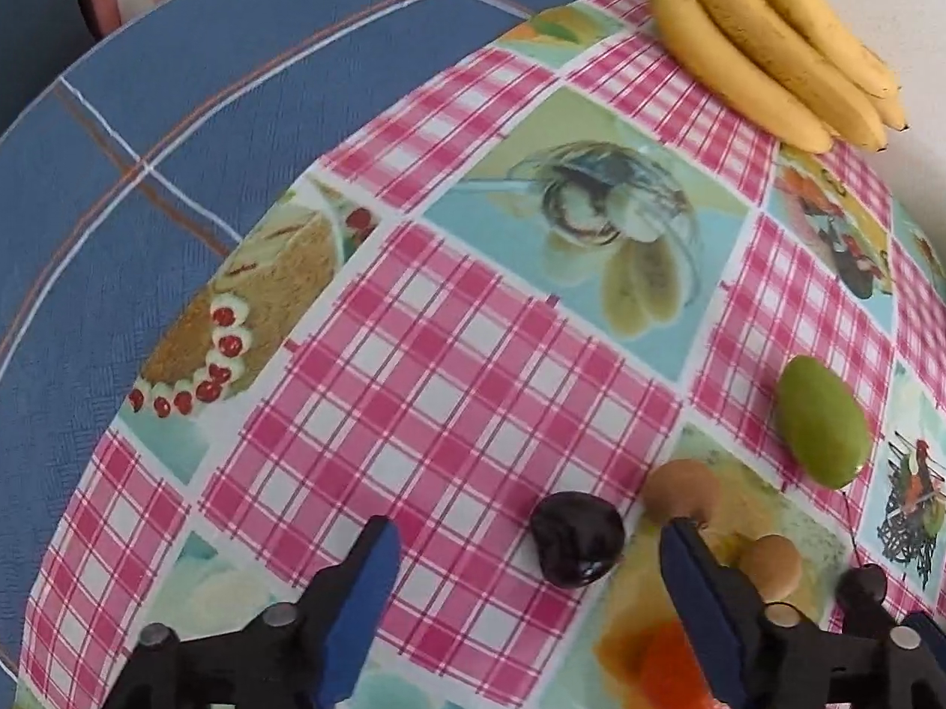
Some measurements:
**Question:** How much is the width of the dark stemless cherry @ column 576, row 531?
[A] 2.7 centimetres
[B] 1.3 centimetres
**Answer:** A

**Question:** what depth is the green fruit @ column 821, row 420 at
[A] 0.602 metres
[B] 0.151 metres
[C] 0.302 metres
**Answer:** B

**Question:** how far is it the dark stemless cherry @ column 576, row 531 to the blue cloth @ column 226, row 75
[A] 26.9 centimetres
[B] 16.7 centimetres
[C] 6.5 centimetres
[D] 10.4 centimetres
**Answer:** A

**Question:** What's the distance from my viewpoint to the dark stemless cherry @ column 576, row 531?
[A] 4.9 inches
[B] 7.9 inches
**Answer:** A

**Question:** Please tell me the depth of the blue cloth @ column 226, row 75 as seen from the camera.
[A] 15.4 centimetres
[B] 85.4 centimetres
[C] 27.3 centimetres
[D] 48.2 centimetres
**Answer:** A

